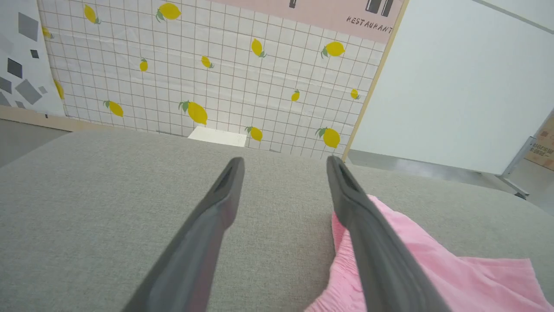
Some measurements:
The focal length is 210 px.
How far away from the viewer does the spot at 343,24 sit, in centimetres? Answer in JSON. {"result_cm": 73.1}
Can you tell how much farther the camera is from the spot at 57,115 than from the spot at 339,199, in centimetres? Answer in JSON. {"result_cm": 80.4}
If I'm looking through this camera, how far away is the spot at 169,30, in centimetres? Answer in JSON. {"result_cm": 73.0}
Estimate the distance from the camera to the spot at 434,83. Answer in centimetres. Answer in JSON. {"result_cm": 99.8}
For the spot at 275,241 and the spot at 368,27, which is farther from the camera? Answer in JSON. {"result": "spot at 368,27"}
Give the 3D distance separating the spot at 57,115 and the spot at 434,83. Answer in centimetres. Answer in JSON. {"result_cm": 175.3}
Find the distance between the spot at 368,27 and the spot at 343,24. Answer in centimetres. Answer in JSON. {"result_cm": 9.1}
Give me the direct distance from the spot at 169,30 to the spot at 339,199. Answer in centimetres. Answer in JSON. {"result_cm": 87.5}
